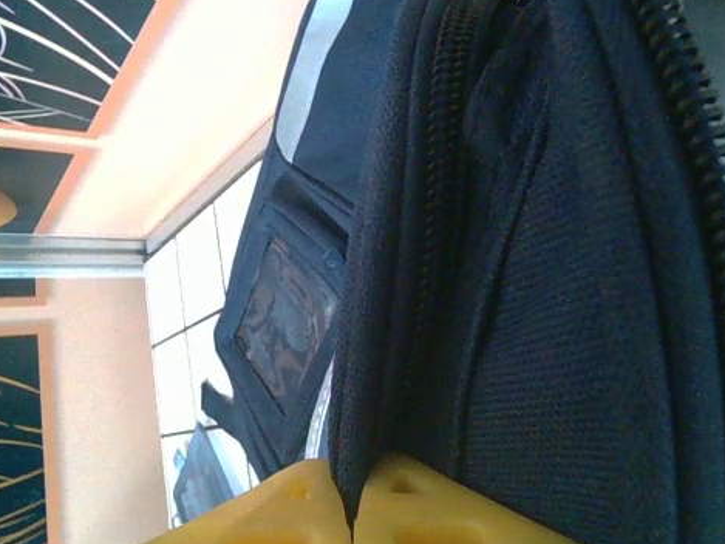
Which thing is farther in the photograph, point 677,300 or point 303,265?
point 303,265

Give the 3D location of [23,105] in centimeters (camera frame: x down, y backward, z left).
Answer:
(-12.0, -42.7, 24.4)

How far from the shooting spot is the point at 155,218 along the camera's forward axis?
2.217ft

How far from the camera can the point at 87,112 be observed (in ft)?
1.472

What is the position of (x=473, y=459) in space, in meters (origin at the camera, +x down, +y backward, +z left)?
(0.027, -0.088, -0.016)

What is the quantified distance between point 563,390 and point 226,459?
1.632 ft

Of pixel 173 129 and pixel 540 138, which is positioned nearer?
pixel 540 138

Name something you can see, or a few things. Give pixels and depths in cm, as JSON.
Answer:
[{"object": "zipper", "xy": [708, 203], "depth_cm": 7.1}]

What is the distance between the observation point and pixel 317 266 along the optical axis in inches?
12.52

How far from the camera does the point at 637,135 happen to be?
73 millimetres

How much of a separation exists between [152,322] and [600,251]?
2.198 feet

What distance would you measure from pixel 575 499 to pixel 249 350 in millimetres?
316

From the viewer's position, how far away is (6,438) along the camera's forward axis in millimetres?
636

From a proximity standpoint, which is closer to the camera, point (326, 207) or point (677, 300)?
point (677, 300)

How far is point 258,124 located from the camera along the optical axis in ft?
1.614

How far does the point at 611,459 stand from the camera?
74mm

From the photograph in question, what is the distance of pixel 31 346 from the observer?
0.674 meters

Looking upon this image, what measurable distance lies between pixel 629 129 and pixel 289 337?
285 mm
